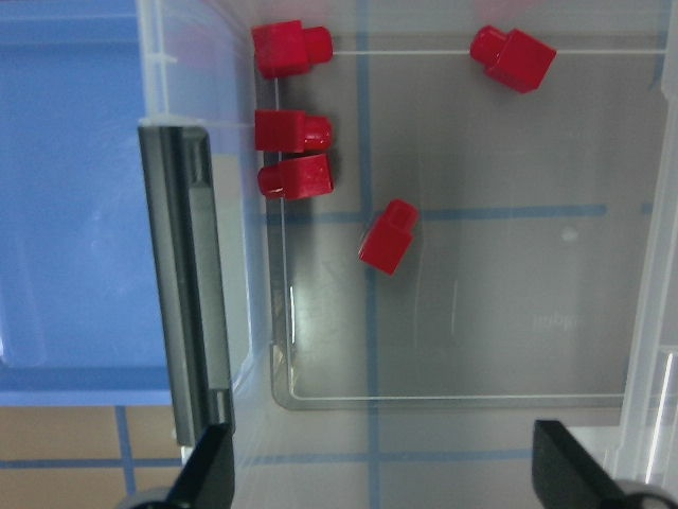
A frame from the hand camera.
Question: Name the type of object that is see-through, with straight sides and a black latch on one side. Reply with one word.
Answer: Bin

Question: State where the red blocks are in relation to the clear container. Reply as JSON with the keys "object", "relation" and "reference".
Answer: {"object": "red blocks", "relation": "in", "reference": "clear container"}

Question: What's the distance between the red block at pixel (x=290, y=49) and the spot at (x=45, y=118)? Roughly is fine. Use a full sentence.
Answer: The 3D distance between the red block at pixel (x=290, y=49) and the spot at (x=45, y=118) comes to 22 cm.

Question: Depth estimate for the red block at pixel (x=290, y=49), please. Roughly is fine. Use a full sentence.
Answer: Looking through the camera, the red block at pixel (x=290, y=49) is about 35 cm away.

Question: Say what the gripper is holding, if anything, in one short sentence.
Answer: The gripper isn't holding anything.

